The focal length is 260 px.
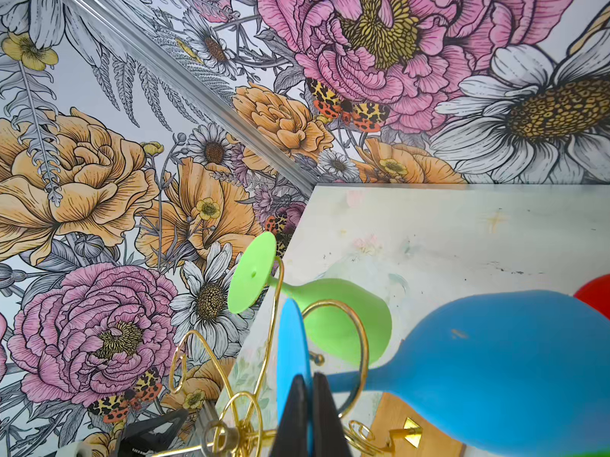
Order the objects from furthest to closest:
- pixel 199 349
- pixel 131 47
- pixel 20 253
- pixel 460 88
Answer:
1. pixel 199 349
2. pixel 131 47
3. pixel 20 253
4. pixel 460 88

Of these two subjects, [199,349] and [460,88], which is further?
[199,349]

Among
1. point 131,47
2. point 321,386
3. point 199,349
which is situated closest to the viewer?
point 321,386

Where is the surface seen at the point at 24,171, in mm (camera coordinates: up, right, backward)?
(103, -543, -514)

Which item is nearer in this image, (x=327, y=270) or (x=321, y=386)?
(x=321, y=386)

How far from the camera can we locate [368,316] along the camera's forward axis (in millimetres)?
266

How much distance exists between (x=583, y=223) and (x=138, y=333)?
90.1 cm

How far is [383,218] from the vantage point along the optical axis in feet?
1.91

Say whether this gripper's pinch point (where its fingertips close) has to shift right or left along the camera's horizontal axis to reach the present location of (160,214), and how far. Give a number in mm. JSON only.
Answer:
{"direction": "left", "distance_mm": 363}

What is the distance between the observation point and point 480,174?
1.493 ft

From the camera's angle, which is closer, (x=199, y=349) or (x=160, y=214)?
(x=160, y=214)

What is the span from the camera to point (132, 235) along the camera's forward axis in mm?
625

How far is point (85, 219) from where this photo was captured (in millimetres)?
573

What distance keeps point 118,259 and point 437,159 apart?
72.7cm

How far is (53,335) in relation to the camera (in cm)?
56.3

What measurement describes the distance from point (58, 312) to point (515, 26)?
880 mm

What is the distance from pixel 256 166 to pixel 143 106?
0.30 metres

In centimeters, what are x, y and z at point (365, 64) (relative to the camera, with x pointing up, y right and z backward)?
(21.8, 8.6, -37.5)

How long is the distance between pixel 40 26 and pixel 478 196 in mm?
855

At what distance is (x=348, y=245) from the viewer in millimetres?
623

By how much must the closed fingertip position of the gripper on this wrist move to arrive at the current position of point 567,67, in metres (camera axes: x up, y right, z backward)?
(0.205, 0.262, -0.168)

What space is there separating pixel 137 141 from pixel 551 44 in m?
0.72

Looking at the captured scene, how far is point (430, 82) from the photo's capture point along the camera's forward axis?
0.35m

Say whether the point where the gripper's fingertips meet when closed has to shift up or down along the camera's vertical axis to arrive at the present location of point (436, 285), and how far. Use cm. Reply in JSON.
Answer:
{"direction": "down", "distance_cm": 3.8}

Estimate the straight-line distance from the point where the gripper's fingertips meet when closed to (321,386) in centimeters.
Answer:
1.3

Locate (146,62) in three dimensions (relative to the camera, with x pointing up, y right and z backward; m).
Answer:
(0.347, -0.354, -0.599)

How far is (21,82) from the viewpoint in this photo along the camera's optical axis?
50.1 centimetres
